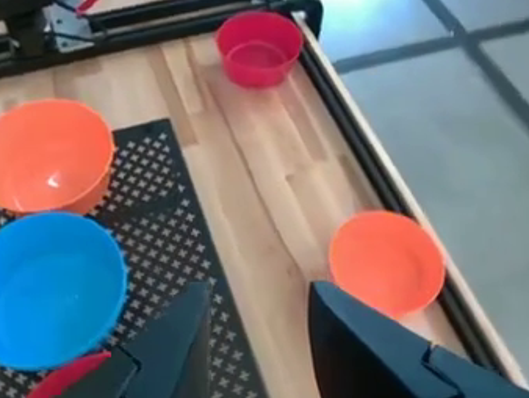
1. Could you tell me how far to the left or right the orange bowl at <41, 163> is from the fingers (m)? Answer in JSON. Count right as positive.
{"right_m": -0.181}
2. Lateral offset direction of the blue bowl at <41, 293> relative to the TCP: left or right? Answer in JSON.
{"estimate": "left"}
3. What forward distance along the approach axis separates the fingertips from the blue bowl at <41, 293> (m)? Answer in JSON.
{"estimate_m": 0.259}
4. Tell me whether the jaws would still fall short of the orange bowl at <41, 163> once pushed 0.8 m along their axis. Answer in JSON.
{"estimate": false}
